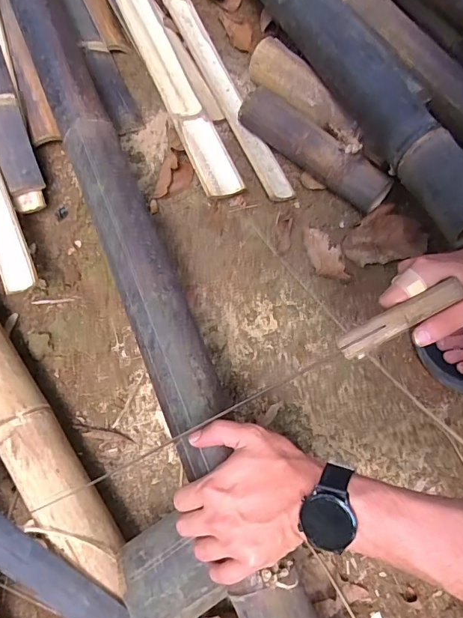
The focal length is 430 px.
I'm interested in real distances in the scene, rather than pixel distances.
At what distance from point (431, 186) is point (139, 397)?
1.424ft

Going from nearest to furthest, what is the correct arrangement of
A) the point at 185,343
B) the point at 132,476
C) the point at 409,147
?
the point at 185,343 → the point at 409,147 → the point at 132,476

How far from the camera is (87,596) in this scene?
42.1cm

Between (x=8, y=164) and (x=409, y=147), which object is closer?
(x=409, y=147)

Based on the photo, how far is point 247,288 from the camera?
1.902 feet

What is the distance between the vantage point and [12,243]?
1.794 feet

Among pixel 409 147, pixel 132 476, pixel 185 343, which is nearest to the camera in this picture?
pixel 185 343

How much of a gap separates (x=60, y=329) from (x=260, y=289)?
26.4 centimetres

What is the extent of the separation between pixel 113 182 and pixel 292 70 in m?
0.33

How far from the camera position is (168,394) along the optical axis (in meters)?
0.40

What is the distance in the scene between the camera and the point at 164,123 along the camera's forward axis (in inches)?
25.82

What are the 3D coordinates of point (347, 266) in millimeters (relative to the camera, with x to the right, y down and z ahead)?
(162, -59, 584)

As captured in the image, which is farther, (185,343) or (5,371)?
(5,371)

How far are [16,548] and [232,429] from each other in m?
0.26

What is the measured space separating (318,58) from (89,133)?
1.020 ft

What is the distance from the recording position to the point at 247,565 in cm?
32.5

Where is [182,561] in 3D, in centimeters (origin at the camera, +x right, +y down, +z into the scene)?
(-4.5, 23.8, 40.5)

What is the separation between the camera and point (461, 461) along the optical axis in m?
0.49

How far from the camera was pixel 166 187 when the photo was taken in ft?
2.03

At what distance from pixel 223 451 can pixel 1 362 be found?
0.962 feet

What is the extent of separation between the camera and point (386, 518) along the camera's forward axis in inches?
11.91

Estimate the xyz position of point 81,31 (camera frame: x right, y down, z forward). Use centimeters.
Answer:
(-22.2, -41.3, 66.7)
